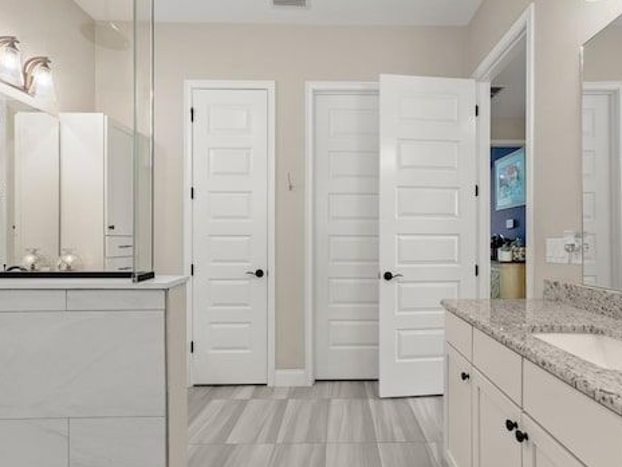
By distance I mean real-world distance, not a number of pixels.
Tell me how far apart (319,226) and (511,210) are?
3420 millimetres

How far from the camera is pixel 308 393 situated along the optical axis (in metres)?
3.10

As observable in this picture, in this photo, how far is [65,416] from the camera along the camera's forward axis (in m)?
1.36

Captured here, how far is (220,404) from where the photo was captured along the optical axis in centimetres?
297

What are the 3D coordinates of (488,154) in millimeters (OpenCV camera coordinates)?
(1388, -611, 3036)

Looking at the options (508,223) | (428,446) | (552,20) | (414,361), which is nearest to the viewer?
(552,20)

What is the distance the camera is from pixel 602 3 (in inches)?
61.5

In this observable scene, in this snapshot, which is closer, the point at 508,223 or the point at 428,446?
the point at 428,446

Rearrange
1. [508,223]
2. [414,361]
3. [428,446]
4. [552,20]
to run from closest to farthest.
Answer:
[552,20] < [428,446] < [414,361] < [508,223]

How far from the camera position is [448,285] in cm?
297

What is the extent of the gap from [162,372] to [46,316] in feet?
1.35

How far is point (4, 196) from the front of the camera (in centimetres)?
143

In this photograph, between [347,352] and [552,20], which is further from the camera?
[347,352]

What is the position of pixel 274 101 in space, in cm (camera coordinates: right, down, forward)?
(-29, -107, 327)

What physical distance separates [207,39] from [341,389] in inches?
118

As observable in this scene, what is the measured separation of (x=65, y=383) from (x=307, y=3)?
9.28 feet

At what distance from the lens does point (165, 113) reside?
3342 millimetres

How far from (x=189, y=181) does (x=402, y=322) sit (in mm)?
2002

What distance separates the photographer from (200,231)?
3331mm

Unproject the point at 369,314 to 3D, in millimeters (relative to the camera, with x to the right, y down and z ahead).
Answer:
(495, 674, 3331)

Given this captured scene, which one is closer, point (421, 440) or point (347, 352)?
point (421, 440)

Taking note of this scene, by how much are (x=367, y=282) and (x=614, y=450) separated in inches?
102

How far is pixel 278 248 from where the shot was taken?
3290 mm
